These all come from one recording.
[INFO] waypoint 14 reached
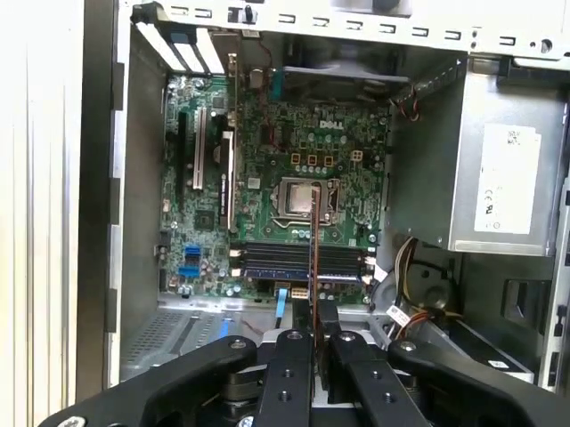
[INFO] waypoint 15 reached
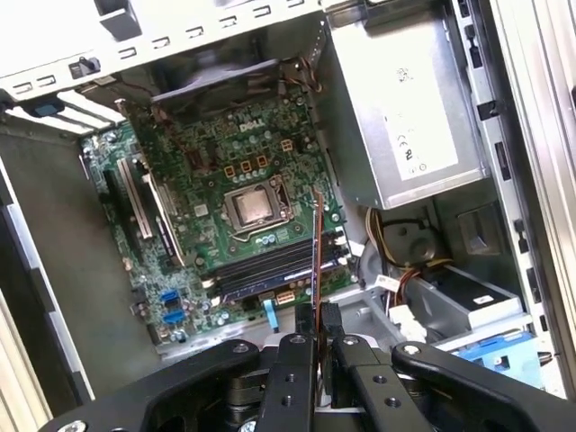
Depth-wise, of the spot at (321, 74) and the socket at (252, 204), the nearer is the spot at (321, 74).
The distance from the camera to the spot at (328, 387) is 12.2 centimetres.
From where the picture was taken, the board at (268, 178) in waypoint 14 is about 39.3 centimetres away.
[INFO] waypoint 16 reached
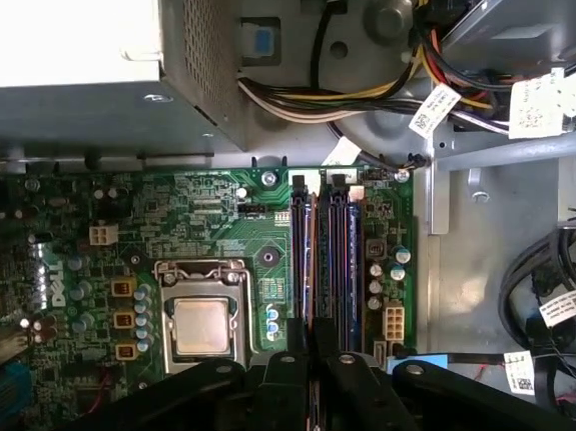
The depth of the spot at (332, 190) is 20.3 centimetres.
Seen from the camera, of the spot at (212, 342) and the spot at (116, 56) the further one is the spot at (212, 342).
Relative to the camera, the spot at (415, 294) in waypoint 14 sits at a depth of 42.0 centimetres.
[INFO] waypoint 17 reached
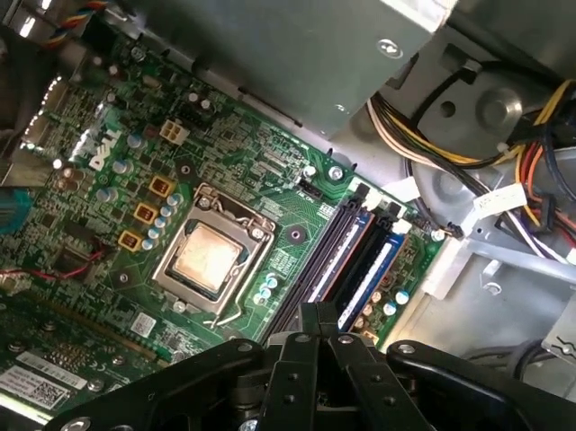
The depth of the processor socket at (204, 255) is 20.7 centimetres.
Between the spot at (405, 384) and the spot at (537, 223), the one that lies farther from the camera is the spot at (537, 223).
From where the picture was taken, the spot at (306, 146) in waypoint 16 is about 22.5 centimetres away.
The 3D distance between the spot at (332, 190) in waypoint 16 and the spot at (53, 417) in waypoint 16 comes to 21.1 centimetres.
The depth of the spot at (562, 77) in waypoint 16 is 11.1 centimetres.
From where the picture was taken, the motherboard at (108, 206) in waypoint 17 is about 20.8 centimetres away.
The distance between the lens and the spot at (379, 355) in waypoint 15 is 11.5 centimetres.
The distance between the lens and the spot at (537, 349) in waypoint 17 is 21.2 centimetres.
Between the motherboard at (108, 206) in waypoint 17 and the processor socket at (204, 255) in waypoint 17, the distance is 6.4 centimetres.
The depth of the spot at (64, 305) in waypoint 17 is 21.3 centimetres.
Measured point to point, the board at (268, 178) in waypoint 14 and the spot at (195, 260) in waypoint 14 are 12.2 centimetres apart.
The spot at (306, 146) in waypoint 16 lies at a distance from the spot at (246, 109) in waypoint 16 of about 3.9 centimetres.
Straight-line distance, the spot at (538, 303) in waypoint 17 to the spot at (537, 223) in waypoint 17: 7.4 centimetres.
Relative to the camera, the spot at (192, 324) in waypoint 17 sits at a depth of 21.5 centimetres.
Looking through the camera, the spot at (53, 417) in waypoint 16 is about 22.7 centimetres away.
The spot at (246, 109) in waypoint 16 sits 22.2 centimetres from the camera.
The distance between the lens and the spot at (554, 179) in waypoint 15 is 23.4 centimetres.
